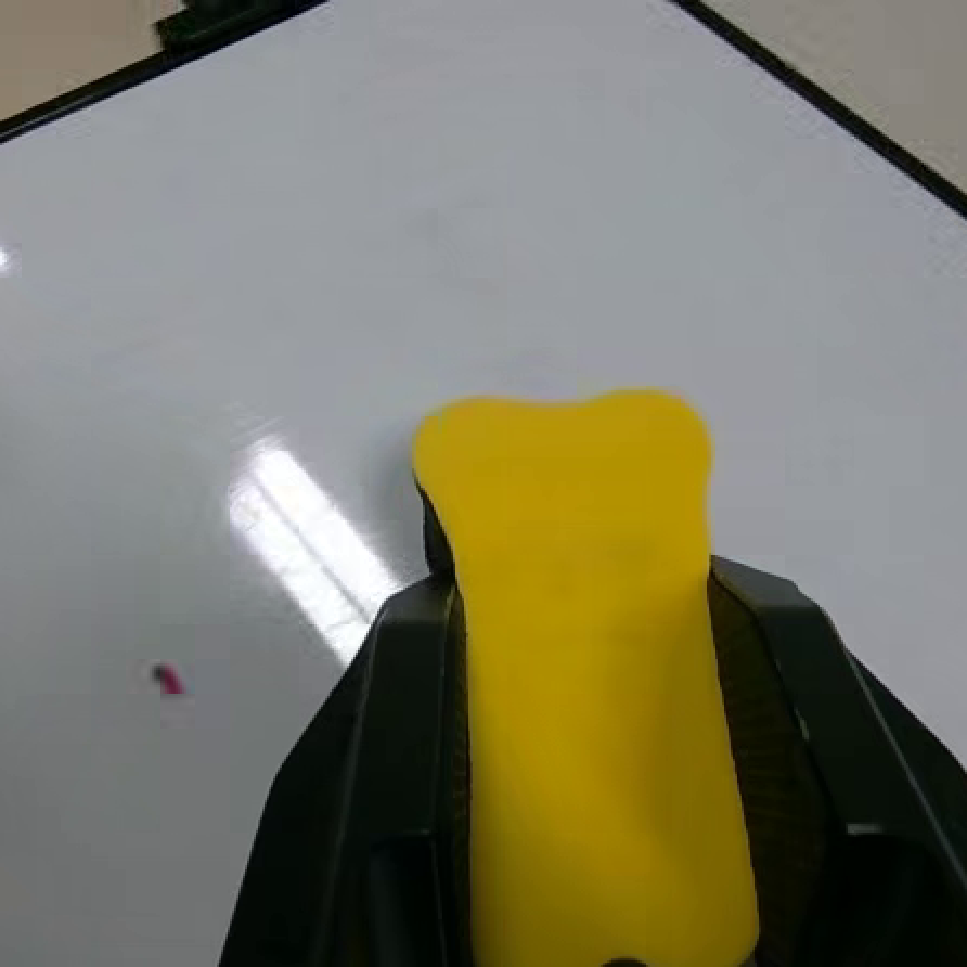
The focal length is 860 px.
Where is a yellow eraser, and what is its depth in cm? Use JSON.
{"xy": [606, 814], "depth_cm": 8.2}
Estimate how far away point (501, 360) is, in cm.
12.5
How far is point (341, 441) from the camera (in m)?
0.119
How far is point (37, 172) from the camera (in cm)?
13.7
